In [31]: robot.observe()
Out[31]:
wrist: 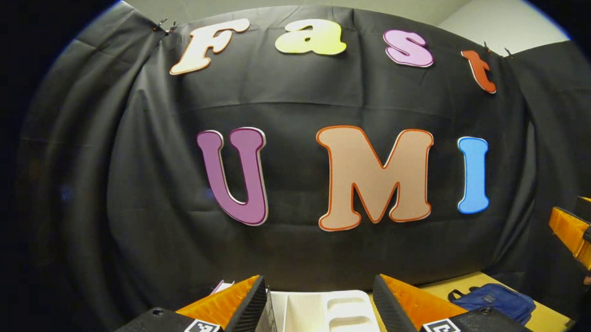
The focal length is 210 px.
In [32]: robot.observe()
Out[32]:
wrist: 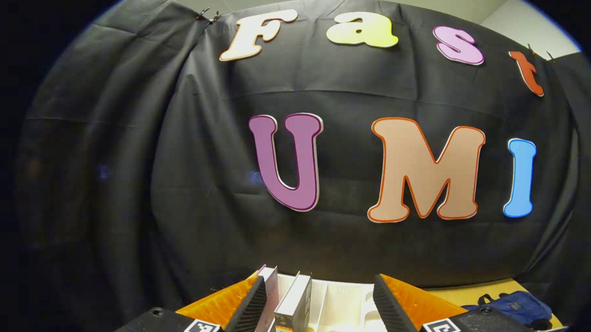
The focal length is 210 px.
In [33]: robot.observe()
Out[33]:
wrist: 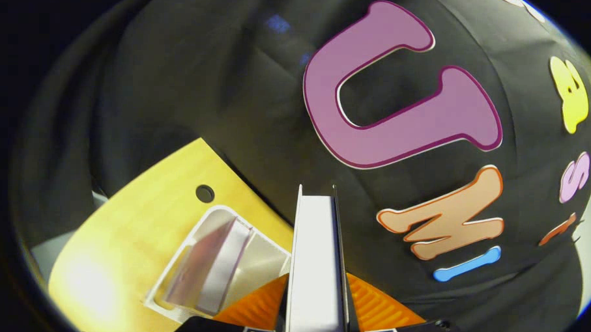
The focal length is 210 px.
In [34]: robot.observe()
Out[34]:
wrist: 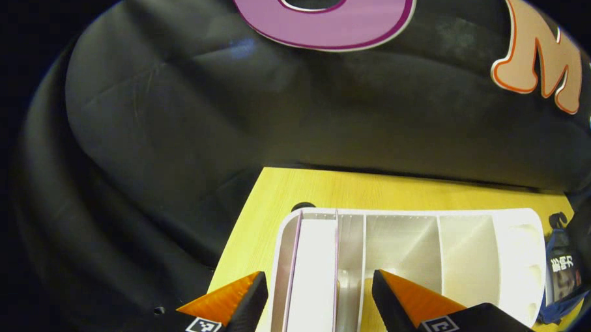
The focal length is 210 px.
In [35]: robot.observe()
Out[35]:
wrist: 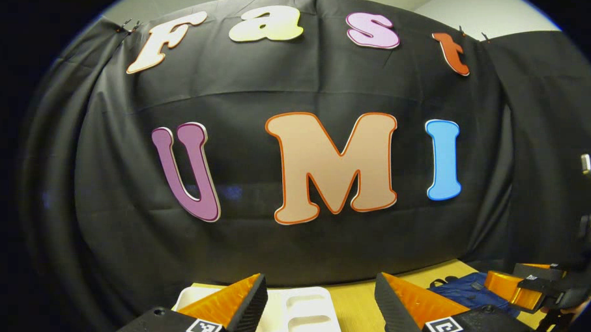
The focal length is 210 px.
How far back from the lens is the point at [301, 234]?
about 53.1 cm
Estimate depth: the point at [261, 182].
about 51.8 cm
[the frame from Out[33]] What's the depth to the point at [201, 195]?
about 47.4 cm
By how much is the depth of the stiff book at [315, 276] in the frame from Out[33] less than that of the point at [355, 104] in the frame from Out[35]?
41.2 cm
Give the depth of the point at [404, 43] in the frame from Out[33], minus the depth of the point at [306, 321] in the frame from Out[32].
-9.9 cm
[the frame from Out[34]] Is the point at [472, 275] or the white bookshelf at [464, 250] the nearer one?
the point at [472, 275]
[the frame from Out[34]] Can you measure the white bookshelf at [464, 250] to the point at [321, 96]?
about 32.8 cm
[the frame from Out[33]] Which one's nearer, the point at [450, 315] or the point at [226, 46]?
the point at [226, 46]
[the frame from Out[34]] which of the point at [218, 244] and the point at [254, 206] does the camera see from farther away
the point at [218, 244]
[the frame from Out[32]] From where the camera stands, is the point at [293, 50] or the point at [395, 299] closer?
the point at [395, 299]
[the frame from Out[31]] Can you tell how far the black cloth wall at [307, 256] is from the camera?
about 54.7 cm
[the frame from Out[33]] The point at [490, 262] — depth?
about 40.3 cm
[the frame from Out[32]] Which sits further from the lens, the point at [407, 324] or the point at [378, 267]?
the point at [378, 267]
